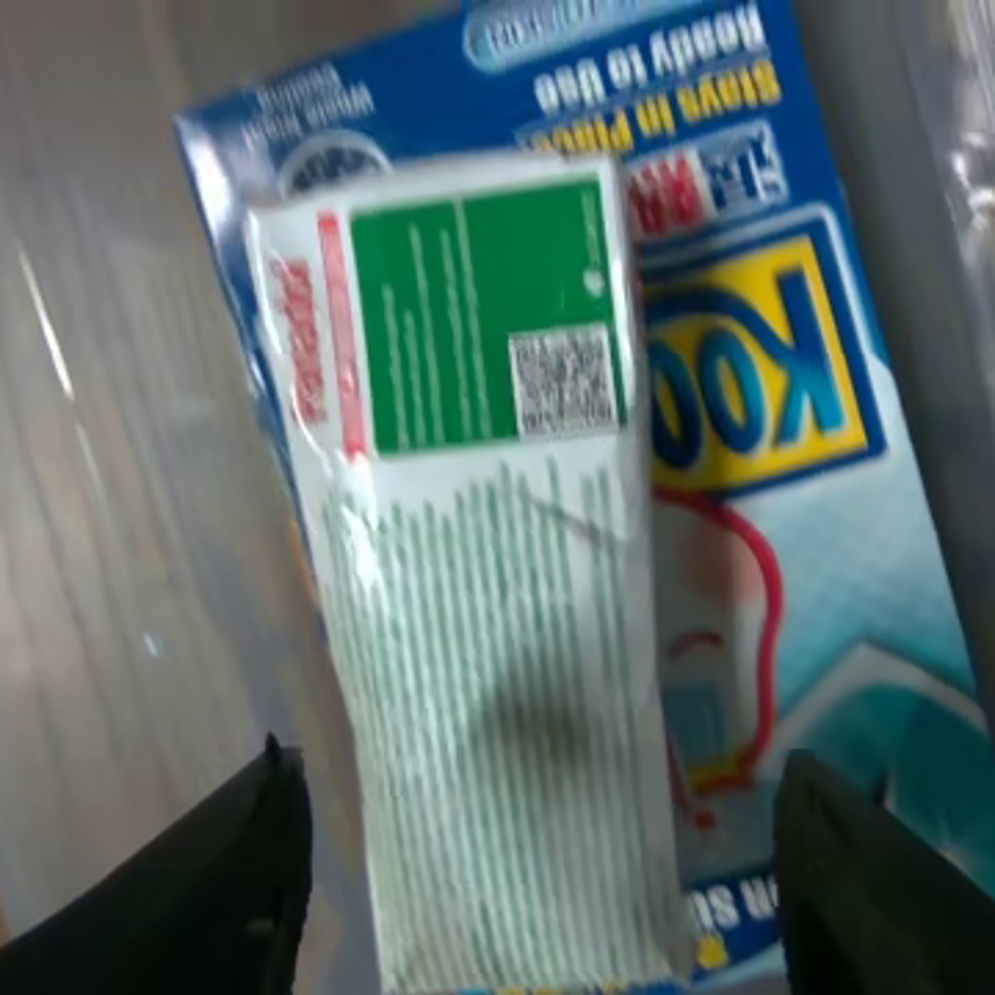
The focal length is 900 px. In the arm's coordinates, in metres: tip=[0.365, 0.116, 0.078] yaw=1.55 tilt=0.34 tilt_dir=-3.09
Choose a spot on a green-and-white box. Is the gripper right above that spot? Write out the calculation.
Green-and-white box: at (482, 556)
Spot straight below the gripper: (547, 728)
Gap right in the picture ≈ -0.008 m
Gap up in the picture ≈ 0.024 m
Picture right, in the arm's axes = (cos(yaw), sin(yaw)) = (cos(1.55), sin(1.55)) = (0.021, 1.000)
Picture up, in the arm's axes = (-sin(yaw), cos(yaw)) = (-1.000, 0.021)
Move = gap right × picture right + gap up × picture up = -0.008 × (0.021, 1.000) + 0.024 × (-1.000, 0.021) = (-0.024, -0.007) m
New position = tip + move = (0.365, 0.116) + (-0.024, -0.007) = (0.341, 0.109) m
Length of the move = √((-0.024)² + (-0.007)²) = 0.025 m
Lined up (within 0.02 m)? 0.025 ≥ 0.02, so no
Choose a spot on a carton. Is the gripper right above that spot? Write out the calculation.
Carton: at (800, 363)
Spot straight below the gripper: (547, 728)
Gap right in the picture ≈ 0.040 m
Gap up in the picture ≈ 0.052 m
Picture right, in the arm's axes = (cos(yaw), sin(yaw)) = (cos(1.55), sin(1.55)) = (0.021, 1.000)
Picture up, in the arm's axes = (-sin(yaw), cos(yaw)) = (-1.000, 0.021)
Move = gap right × picture right + gap up × picture up = 0.040 × (0.021, 1.000) + 0.052 × (-1.000, 0.021) = (-0.051, 0.041) m
New position = tip + move = (0.365, 0.116) + (-0.051, 0.041) = (0.314, 0.157) m
Length of the move = √((-0.051)² + 0.041²) = 0.065 m
Lined up (within 0.02 m)? 0.065 ≥ 0.02, so no
